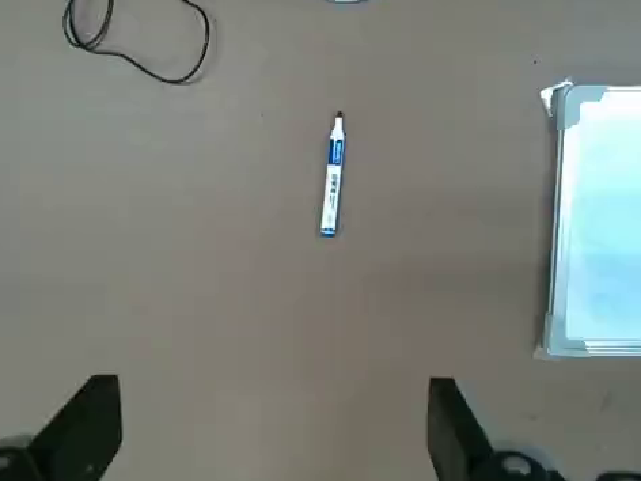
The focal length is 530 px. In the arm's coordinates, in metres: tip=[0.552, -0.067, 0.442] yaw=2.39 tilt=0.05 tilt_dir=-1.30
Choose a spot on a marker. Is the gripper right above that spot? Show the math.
Marker: at (337, 137)
Where the gripper would land: (319, 218)
Offset right in the picture ≈ 0.021 m
Offset up in the picture ≈ 0.089 m
Picture right, in the arm's axes = (cos(yaw), sin(yaw)) = (cos(2.39), sin(2.39)) = (-0.731, 0.683)
Picture up, in the arm's axes = (-sin(yaw), cos(yaw)) = (-0.683, -0.731)
Move = offset right × picture right + offset up × picture up = 0.021 × (-0.731, 0.683) + 0.089 × (-0.683, -0.731) = (-0.076, -0.051) m
New position = tip + move = (0.552, -0.067) + (-0.076, -0.051) = (0.476, -0.118) m
Length of the move = √((-0.076)² + (-0.051)²) = 0.092 m
Lined up (within 0.02 m)? 0.092 ≥ 0.02, so no
